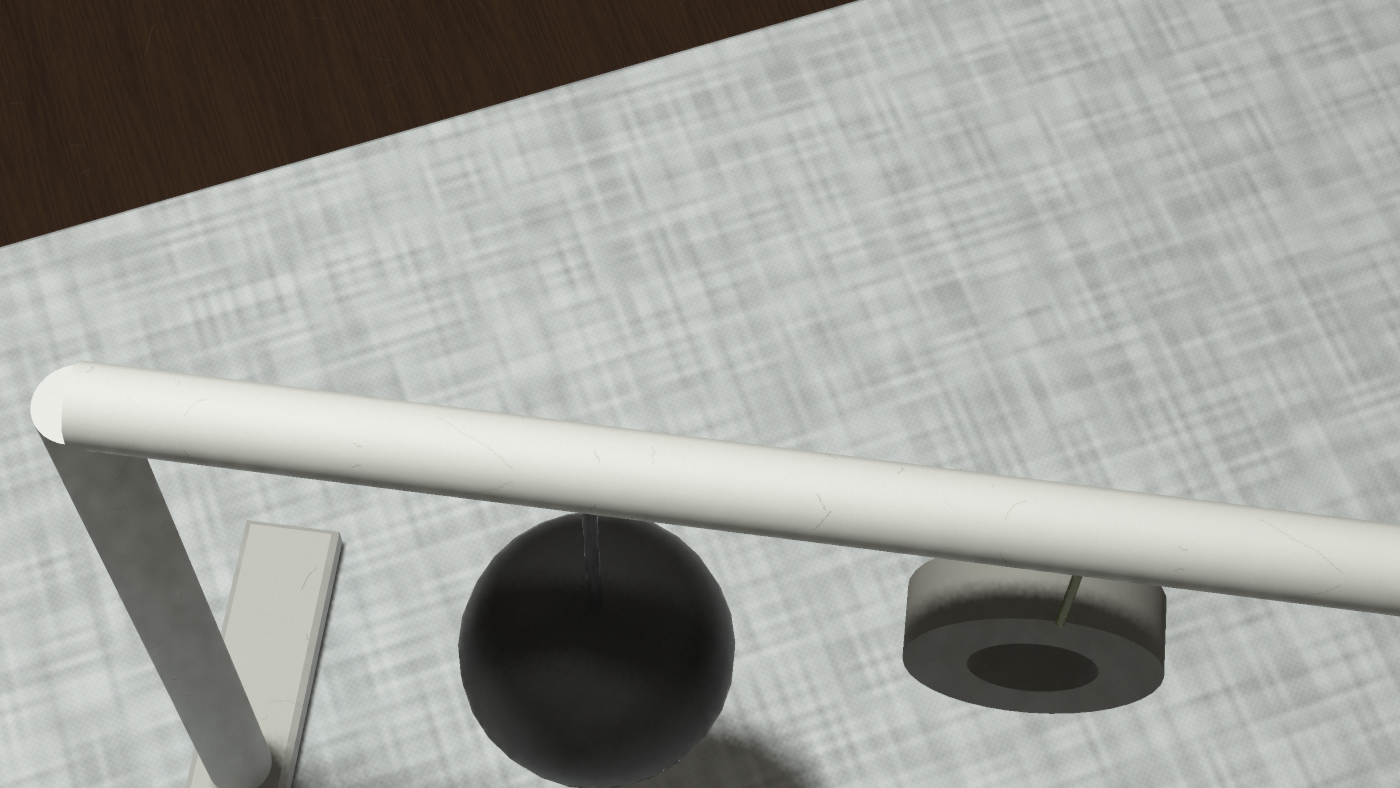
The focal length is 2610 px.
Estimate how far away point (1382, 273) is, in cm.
88.6
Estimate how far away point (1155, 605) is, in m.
0.625
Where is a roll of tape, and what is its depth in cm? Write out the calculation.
Location: (1026, 610)
Edges: (905, 625), (1164, 658)
Span in pixels = √((1164 − 905)² + (658 − 625)²) = 261 px
Real span ≈ 6.2 cm
Depth = focal length × real span / span in pixels = 2610 × 6.2 / 261 = 62.0 cm
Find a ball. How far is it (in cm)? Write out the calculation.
Location: (601, 664)
Edges: (459, 635), (732, 669)
Span in pixels = √((732 − 459)² + (669 − 635)²) = 275 px
Real span ≈ 6.9 cm
Depth = focal length × real span / span in pixels = 2610 × 6.9 / 275 = 65.5 cm
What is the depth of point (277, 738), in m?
0.795
